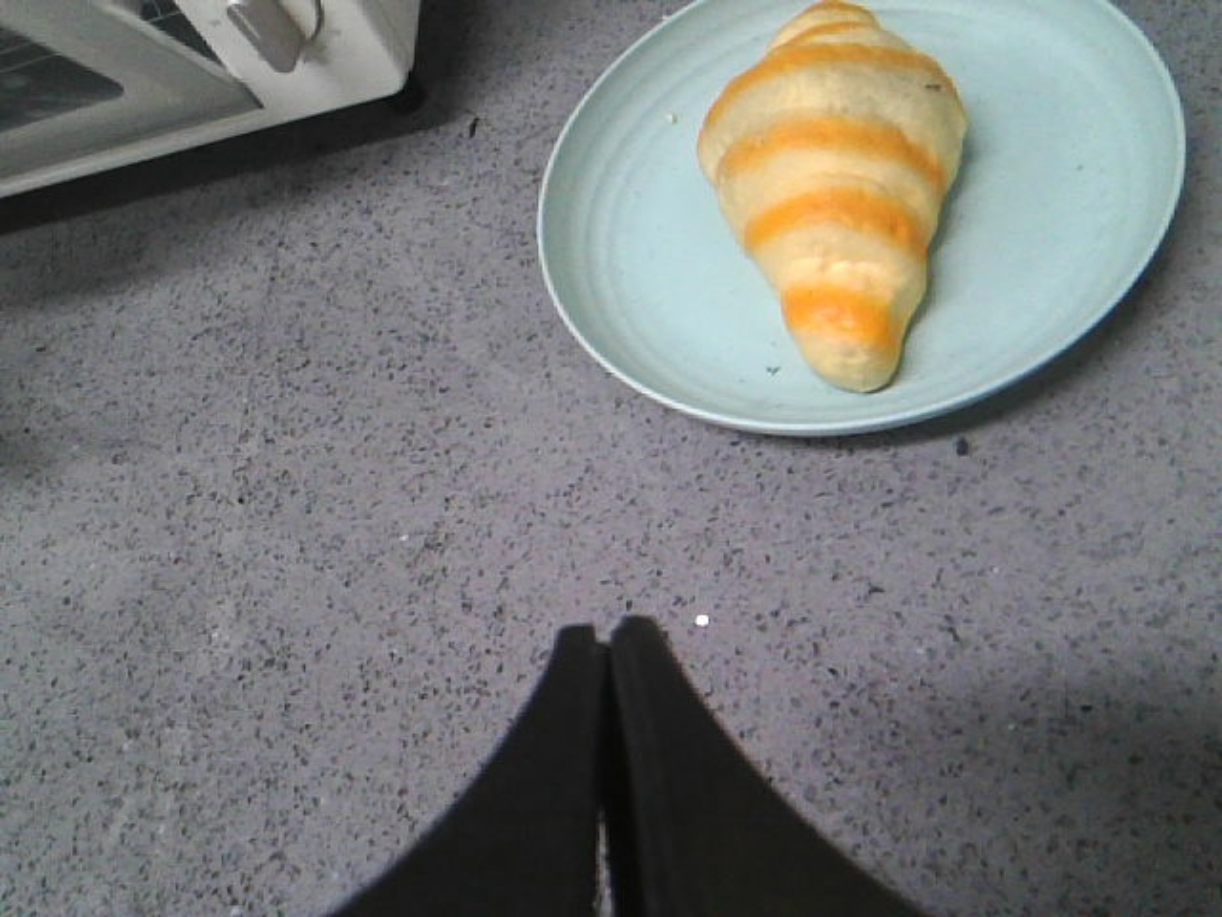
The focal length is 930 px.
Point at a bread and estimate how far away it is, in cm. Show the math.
Location: (837, 180)
Edges: (748, 252), (967, 128)
Span in the image = √((967 − 748)² + (252 − 128)²) = 252 px
True span ≈ 7.7 cm
Depth = focal length × true span ÷ span in the image = 930 × 7.7 ÷ 252 = 28.4 cm
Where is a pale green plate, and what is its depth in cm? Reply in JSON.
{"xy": [650, 247], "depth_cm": 33.9}
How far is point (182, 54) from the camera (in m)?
0.372
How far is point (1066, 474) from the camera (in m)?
0.257
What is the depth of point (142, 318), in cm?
40.6
